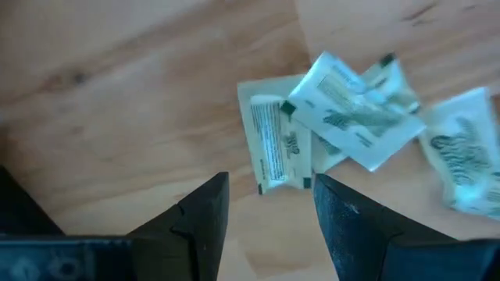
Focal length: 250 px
forward gap from the fingertips along the gripper's pointing direction to the pale green packet seen at (458, 141)	2.9 centimetres
sideways alignment to the pale green packet seen at (458, 141)	10.0 centimetres to the right
